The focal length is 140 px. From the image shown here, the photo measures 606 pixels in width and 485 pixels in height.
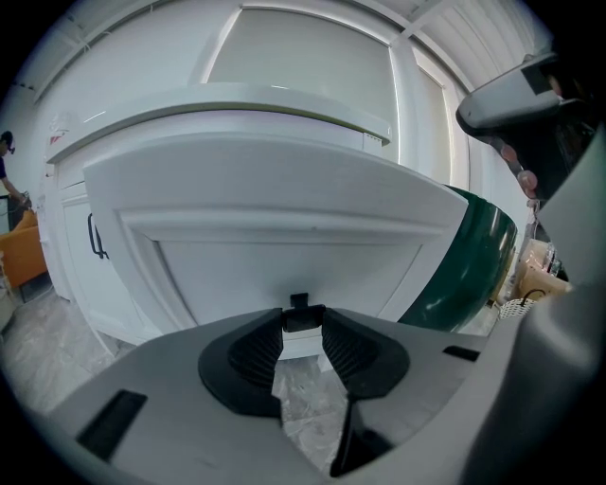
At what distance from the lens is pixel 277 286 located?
99mm

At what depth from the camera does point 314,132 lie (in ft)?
0.733

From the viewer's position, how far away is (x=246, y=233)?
81 mm

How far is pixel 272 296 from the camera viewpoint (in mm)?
102

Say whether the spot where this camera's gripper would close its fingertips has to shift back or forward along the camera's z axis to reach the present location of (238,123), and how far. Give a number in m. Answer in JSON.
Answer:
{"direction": "forward", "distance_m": 0.079}

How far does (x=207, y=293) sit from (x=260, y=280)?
0.043 m

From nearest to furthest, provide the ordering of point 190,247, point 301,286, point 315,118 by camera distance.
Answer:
point 190,247 → point 301,286 → point 315,118

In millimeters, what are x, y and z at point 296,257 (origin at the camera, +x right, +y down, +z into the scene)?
(-4, 10, 94)

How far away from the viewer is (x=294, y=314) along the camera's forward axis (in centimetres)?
9.4

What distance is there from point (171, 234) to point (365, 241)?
0.129 meters

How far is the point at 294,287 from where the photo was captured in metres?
0.102

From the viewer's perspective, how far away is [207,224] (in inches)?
2.87

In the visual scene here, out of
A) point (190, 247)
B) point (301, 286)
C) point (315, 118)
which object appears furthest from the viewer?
point (315, 118)

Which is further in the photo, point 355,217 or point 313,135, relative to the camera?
point 313,135

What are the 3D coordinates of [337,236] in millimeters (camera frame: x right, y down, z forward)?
(23, -4, 94)

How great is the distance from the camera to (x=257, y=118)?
19.4 cm

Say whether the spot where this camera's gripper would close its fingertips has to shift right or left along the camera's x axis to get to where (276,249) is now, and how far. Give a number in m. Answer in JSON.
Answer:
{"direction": "left", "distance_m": 0.024}

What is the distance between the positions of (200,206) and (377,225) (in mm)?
115

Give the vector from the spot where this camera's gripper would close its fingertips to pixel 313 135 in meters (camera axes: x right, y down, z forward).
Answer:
(0.012, -0.246, 0.115)

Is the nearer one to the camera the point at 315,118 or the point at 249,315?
the point at 249,315

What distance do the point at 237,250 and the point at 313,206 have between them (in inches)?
2.12

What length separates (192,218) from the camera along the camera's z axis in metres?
0.070

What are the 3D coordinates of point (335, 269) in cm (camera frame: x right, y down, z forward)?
(2.4, 2.0, 10.2)

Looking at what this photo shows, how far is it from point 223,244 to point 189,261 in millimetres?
29

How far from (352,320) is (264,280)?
6.3 centimetres

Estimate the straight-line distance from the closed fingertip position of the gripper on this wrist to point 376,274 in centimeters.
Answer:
6.0

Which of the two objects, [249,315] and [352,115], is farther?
[352,115]
